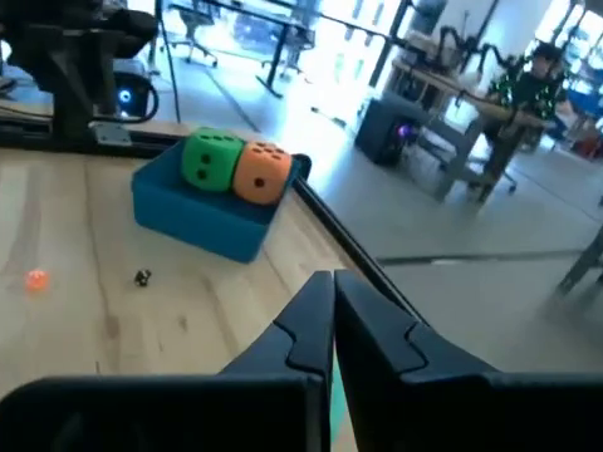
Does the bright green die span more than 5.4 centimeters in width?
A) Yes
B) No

A)

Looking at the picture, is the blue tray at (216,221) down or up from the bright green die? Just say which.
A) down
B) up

A)

